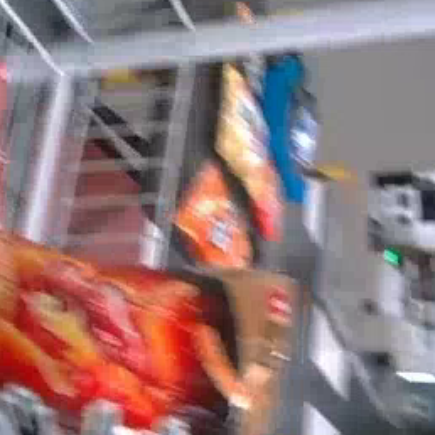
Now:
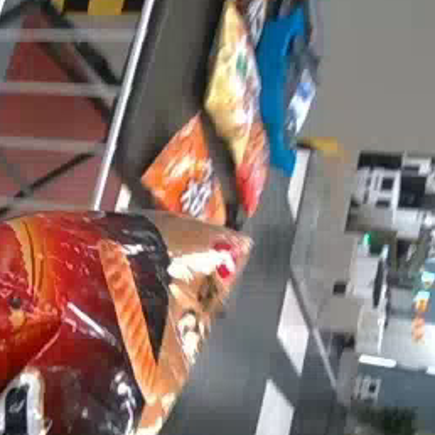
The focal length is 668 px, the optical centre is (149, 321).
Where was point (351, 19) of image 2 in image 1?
[340, 58]
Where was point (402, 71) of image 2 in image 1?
[394, 98]
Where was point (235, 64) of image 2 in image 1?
[239, 113]
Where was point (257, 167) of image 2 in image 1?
[271, 199]
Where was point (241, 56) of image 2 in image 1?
[245, 106]
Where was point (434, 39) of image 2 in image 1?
[419, 66]
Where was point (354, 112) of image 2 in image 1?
[356, 139]
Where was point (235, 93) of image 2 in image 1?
[242, 137]
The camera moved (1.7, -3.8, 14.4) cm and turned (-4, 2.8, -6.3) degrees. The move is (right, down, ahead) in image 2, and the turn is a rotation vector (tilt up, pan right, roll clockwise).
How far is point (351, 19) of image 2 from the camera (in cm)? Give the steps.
Same point in image 1: (340, 58)
Lens distortion: too large to triangulate
Depth by eye ≈ 171.9 cm
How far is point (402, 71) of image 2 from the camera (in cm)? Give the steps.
Same point in image 1: (394, 98)
Lens distortion: small
Corrected for the turn = (394, 98) rotated by (4, -2.8, 6.3) degrees = (389, 76)
Disparity in x = 389 - 402 = -13 px
Pixels from centre = 389 - 149 = 240 px
Depth = (focal length · move right - pixels from centre · move ahead) / disparity = (668 · 1.7 - 240 · 14.4) / (-13) = (1135.6 - 3456) / (-13) = -2320.4 / (-13) = 178.5 cm
